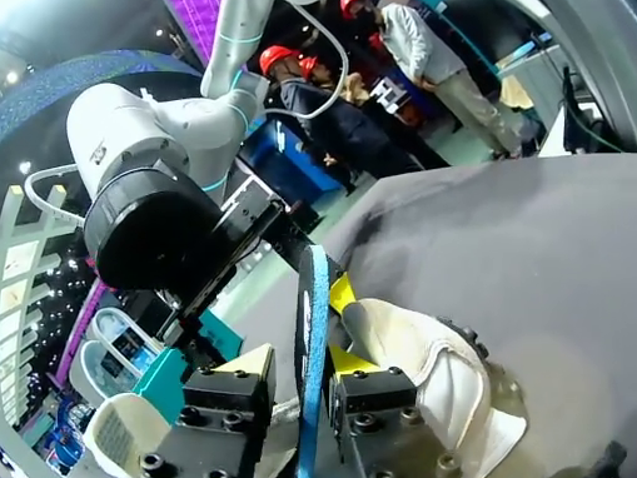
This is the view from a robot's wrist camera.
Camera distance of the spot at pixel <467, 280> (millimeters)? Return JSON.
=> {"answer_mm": 225}
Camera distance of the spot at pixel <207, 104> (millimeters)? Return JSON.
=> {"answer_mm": 291}
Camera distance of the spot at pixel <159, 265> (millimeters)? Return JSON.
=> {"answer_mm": 135}
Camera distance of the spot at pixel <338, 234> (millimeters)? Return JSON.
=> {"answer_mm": 742}
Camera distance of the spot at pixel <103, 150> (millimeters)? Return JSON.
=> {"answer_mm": 151}
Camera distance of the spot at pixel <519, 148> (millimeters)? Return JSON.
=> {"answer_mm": 1381}
